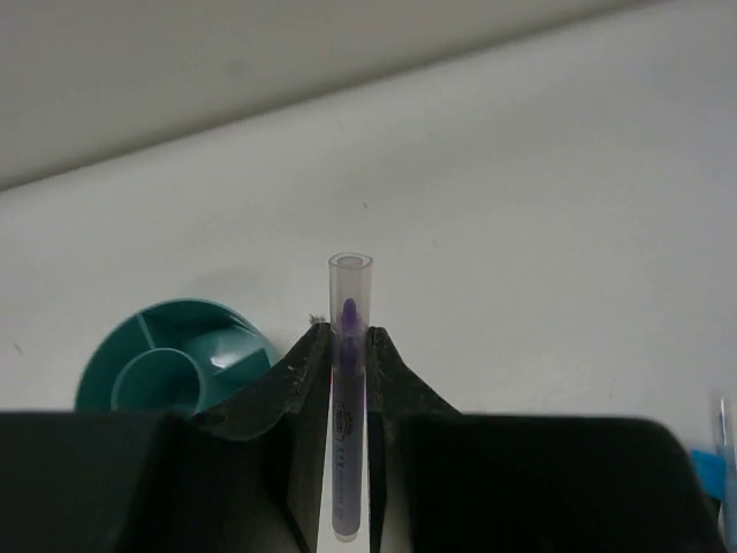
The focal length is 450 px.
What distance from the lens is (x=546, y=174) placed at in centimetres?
46.9

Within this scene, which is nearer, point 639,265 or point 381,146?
point 639,265

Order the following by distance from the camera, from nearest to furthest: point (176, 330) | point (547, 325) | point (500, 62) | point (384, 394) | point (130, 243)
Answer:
point (384, 394) → point (176, 330) → point (547, 325) → point (130, 243) → point (500, 62)

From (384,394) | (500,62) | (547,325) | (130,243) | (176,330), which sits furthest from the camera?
(500,62)

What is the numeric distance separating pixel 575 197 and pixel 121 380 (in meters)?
0.439

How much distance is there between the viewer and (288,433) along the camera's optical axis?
0.071 metres

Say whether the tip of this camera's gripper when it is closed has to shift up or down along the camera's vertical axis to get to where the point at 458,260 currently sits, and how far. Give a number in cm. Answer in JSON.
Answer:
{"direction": "up", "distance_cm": 3.9}

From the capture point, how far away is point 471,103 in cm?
50.2

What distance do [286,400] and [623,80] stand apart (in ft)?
1.897

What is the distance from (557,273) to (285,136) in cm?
32.1

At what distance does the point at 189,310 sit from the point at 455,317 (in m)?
0.234

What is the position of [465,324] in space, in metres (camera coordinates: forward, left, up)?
(0.421, -0.095, -0.038)

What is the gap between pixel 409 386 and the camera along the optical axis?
0.303ft

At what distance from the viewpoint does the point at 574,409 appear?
391mm

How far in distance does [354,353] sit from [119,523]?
121mm

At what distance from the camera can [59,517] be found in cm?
2.9

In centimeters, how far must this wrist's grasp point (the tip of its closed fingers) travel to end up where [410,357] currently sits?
27.3

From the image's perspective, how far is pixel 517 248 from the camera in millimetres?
443

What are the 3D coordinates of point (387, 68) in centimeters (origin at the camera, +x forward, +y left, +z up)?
(51.9, -2.7, 25.0)

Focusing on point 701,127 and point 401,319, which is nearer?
point 401,319

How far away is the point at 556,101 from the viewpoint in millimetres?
498

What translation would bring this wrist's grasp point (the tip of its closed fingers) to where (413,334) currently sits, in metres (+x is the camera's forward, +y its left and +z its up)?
(0.271, -0.052, -0.030)

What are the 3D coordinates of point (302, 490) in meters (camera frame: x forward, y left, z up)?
(0.086, 0.012, -0.039)

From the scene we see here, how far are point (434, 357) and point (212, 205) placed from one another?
10.90 inches

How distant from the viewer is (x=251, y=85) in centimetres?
48.1

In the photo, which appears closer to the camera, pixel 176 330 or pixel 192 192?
pixel 176 330

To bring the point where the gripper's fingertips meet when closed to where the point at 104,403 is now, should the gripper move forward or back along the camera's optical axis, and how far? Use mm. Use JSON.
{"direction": "forward", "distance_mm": 194}
